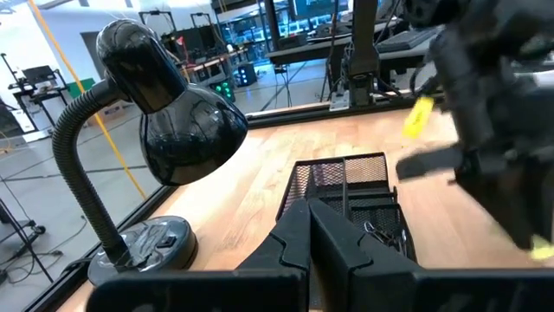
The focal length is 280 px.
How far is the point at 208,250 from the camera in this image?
361mm

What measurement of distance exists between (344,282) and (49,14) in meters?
6.407

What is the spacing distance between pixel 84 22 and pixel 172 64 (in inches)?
240.36

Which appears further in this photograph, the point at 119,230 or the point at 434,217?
the point at 119,230

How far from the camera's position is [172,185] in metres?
0.305

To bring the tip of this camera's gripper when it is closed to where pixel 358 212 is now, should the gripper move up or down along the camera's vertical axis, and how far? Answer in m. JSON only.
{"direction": "down", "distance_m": 0.051}

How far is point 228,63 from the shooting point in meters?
4.851

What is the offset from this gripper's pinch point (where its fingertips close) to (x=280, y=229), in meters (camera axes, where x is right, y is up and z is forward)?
(-0.010, -0.001, -0.031)

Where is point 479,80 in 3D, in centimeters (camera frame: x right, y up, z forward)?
(16.2, 6.4, 22.5)

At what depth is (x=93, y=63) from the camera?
511.5cm

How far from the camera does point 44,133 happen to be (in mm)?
5123

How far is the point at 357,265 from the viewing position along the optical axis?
0.195 feet

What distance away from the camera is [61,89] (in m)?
5.139

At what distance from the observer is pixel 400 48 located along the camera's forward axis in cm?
105.1

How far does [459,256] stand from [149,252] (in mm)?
340

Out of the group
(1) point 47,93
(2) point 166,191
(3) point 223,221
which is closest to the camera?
(3) point 223,221

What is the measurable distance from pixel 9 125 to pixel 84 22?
2160mm

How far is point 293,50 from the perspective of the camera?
126.7cm

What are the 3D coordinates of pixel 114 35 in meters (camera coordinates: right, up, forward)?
(-0.145, 0.108, 0.245)

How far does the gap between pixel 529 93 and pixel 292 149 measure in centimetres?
43.0

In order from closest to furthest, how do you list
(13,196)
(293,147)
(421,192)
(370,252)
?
(370,252), (421,192), (293,147), (13,196)

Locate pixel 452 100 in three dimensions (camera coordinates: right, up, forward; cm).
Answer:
(15.2, 5.1, 24.3)

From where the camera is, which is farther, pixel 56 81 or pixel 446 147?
pixel 56 81

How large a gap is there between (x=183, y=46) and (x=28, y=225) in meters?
3.168

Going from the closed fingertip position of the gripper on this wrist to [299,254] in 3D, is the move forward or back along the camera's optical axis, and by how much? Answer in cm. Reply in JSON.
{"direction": "back", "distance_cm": 4.5}

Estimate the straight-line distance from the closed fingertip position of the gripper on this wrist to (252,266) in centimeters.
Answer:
5.3

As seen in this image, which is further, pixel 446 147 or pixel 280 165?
pixel 280 165
